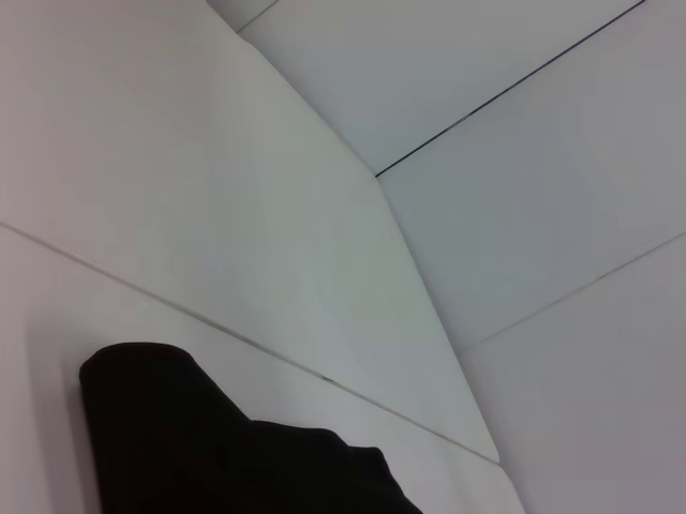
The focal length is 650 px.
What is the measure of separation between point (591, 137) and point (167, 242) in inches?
31.10

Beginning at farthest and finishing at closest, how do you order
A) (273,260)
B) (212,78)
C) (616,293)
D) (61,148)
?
(616,293) → (212,78) → (273,260) → (61,148)

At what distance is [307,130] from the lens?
0.96 m

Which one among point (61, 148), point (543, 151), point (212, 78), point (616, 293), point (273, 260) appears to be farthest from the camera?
point (543, 151)

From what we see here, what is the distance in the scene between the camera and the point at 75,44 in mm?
491

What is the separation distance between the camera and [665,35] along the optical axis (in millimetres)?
1018

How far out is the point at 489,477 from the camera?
0.82 m

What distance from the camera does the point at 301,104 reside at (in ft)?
3.34

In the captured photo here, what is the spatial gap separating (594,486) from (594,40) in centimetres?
69.9

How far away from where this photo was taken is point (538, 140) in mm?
1070

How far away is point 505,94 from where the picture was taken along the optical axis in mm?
1133

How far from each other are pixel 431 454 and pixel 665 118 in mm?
636

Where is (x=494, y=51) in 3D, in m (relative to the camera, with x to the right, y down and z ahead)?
(0.258, -0.341, 1.068)

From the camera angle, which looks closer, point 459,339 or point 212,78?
point 212,78

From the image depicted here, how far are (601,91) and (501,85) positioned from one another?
0.16 metres

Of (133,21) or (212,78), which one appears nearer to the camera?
(133,21)

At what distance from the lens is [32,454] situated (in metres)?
0.27

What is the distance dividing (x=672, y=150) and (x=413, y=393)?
21.61 inches

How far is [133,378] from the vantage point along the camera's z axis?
0.32 m

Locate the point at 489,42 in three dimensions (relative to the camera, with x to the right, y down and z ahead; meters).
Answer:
(0.245, -0.351, 1.052)

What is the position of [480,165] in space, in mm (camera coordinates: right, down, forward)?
(246, -163, 1110)

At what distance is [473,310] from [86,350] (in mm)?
778

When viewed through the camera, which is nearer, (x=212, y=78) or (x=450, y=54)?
(x=212, y=78)
